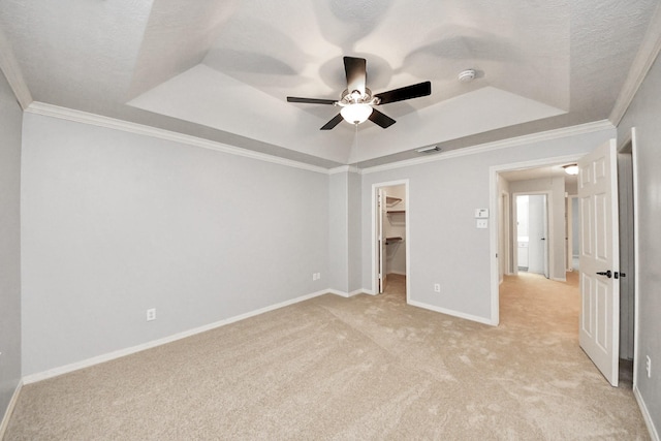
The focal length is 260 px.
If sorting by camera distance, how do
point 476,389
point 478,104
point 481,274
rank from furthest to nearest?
point 481,274
point 478,104
point 476,389

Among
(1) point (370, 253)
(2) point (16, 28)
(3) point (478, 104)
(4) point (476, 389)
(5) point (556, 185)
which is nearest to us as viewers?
(2) point (16, 28)

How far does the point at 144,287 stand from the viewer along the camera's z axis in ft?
8.94

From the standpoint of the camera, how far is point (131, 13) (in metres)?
1.42

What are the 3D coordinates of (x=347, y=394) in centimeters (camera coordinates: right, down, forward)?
(13, 134, 199)

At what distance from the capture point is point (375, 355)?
2.55m

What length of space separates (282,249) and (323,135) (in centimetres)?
184

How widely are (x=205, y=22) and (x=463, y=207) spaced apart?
3.45 m

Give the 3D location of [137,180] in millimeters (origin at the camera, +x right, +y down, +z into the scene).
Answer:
(-2012, -421, 2688)

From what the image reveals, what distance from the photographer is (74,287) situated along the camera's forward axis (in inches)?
92.5

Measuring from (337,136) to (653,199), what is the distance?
10.7 feet

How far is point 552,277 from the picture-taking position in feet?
19.4

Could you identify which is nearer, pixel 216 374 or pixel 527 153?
pixel 216 374

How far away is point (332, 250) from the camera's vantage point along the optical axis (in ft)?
15.6

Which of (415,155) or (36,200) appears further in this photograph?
(415,155)

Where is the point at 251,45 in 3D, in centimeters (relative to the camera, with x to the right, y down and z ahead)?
(-66, -146, 216)

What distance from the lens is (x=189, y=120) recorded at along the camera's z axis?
259cm

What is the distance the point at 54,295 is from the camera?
226 centimetres

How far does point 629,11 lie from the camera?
1319 millimetres

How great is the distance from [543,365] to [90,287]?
4.27 meters

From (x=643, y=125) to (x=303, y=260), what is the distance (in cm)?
390

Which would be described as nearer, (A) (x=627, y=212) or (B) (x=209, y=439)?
(B) (x=209, y=439)

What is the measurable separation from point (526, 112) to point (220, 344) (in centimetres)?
402
